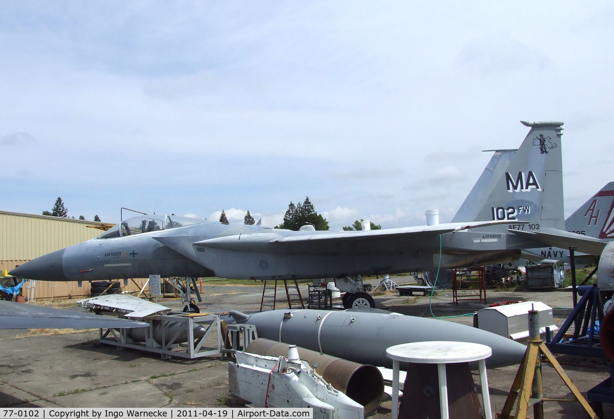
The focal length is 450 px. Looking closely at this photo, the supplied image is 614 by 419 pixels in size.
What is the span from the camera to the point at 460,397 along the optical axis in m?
3.79

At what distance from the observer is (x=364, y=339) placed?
6.50m

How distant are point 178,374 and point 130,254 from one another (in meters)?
6.49

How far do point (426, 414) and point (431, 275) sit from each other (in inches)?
735

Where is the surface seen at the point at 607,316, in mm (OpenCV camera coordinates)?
(2899, 1025, 4305)

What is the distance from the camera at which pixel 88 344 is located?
9.95 metres

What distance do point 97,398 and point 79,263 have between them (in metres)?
8.00

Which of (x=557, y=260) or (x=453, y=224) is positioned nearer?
(x=453, y=224)

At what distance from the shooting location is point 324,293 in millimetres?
14453

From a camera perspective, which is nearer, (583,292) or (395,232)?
(583,292)

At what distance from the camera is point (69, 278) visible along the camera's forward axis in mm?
12781

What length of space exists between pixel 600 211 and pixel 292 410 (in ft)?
65.7

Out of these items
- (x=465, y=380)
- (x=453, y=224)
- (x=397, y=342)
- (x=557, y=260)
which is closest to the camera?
(x=465, y=380)

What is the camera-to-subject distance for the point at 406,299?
1897 centimetres

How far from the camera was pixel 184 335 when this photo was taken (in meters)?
8.27

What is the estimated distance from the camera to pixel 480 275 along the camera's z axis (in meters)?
16.9

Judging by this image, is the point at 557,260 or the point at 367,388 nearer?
the point at 367,388

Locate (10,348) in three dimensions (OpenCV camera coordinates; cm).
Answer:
(-650, 304, 977)

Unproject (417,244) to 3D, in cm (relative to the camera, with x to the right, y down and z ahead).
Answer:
(301, 94, 1212)

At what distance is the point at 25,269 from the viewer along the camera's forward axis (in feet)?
41.9

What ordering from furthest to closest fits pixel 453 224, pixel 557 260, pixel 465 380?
1. pixel 557 260
2. pixel 453 224
3. pixel 465 380

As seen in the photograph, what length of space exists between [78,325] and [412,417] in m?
3.34

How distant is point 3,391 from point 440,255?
9.94 m
